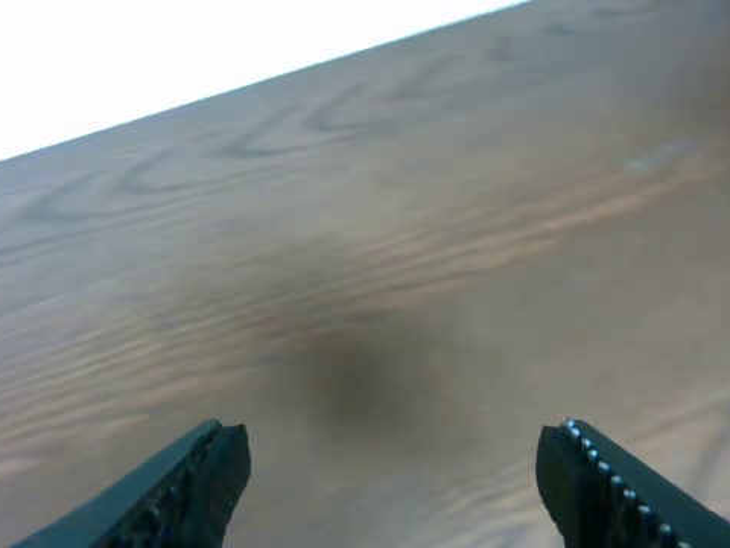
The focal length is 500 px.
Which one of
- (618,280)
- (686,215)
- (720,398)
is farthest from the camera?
(686,215)

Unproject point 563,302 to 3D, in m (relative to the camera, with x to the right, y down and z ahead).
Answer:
(0.163, 0.023, 0.397)

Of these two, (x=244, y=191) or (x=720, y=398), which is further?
(x=244, y=191)

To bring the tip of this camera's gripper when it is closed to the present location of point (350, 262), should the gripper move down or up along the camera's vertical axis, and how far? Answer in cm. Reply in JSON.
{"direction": "up", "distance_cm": 4.4}

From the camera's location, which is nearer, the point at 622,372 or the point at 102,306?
the point at 622,372

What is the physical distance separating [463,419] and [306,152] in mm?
309

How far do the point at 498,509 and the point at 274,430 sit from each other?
164 mm

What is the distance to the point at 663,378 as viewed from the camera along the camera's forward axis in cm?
35.4

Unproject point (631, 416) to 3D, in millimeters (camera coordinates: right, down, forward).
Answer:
(192, 102, 342)

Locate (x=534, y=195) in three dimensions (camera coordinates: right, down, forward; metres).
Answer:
(0.161, -0.074, 0.459)

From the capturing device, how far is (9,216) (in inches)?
19.69

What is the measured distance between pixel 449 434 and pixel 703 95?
47.1 cm

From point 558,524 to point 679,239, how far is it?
0.423 metres

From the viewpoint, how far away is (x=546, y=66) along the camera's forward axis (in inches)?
22.16

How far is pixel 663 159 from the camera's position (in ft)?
1.544

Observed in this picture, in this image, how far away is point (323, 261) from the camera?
0.439 m

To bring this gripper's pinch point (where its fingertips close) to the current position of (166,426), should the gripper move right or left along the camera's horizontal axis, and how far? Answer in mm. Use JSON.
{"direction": "left", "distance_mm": 150}

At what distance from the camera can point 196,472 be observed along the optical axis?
0.255ft

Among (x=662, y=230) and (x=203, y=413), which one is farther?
(x=662, y=230)

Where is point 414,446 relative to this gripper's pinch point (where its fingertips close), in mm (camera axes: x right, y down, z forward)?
(30, 88, 251)

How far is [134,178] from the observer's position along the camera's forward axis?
1.687ft

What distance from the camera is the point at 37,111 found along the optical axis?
0.525 metres

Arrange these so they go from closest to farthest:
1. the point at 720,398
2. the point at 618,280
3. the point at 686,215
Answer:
the point at 720,398, the point at 618,280, the point at 686,215

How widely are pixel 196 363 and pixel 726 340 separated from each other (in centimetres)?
41.5

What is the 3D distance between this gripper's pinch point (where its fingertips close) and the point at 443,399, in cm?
27.9

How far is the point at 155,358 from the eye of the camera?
40.2cm

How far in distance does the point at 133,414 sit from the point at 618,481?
1.251ft
